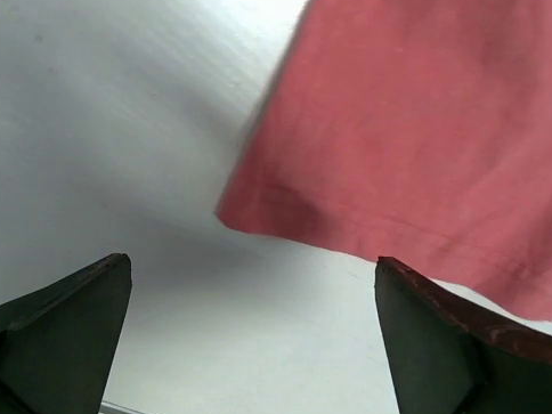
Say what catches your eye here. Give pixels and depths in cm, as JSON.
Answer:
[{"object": "sleeve hem", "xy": [366, 236], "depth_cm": 19.0}]

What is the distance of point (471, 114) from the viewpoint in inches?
6.76

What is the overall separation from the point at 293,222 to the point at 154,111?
0.224 ft

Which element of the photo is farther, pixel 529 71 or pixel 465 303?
pixel 529 71

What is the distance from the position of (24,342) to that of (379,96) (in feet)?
0.430

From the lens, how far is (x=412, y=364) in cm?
11.1

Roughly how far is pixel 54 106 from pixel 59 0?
0.031 m

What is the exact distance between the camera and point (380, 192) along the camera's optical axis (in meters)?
0.180

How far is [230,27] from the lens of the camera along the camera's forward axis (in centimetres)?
13.8

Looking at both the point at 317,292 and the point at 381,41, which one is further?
the point at 317,292

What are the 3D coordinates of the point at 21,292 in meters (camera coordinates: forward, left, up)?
(0.167, 0.097, -0.033)

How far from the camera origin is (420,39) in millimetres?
153

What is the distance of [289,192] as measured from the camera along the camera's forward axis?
17.0 centimetres

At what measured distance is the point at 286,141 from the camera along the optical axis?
0.159 meters

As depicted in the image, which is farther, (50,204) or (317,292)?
(317,292)

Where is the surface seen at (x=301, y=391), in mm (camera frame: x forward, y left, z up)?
(235, -14, -98)

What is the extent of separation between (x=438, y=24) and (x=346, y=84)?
0.118ft

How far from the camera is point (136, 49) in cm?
13.4
